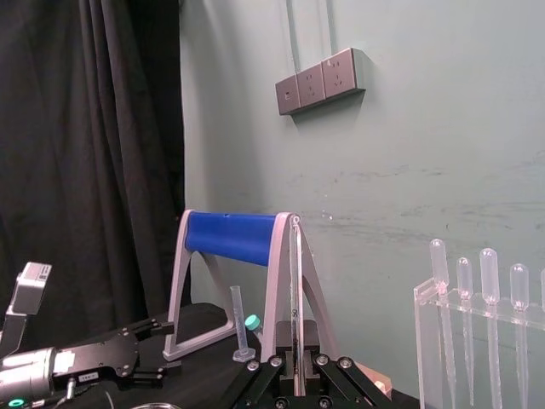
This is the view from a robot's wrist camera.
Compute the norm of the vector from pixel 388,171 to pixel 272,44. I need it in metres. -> About 0.522 m
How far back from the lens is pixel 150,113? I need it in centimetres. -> About 101.1 cm
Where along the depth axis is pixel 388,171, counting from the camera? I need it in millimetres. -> About 733 mm
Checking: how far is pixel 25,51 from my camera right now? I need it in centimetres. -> About 106.5 cm
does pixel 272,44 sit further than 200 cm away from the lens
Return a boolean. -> False
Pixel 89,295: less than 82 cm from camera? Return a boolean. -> False
